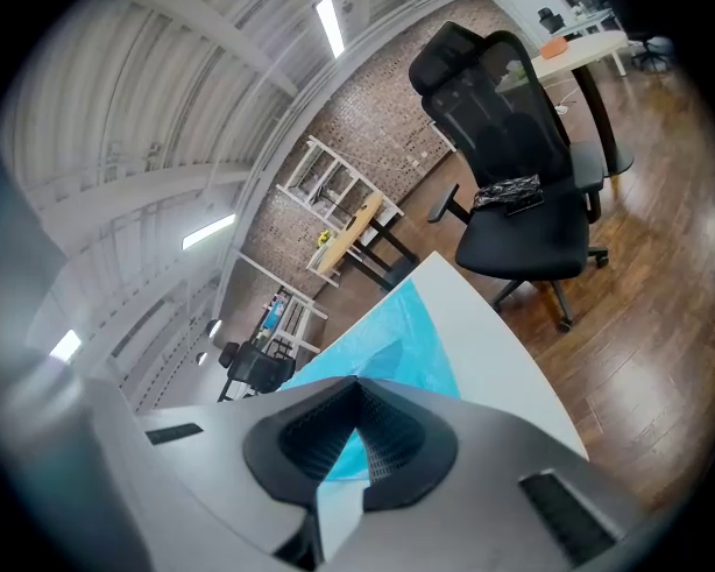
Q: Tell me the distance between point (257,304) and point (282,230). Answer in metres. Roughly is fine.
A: 2.5 m
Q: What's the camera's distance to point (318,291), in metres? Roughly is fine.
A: 4.6 m
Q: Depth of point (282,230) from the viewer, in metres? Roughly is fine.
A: 3.7 m
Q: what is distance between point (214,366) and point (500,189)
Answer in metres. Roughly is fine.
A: 7.4 m
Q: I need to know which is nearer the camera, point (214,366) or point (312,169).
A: point (312,169)
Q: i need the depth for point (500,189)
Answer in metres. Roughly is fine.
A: 0.6 m
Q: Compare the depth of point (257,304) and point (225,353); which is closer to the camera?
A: point (225,353)
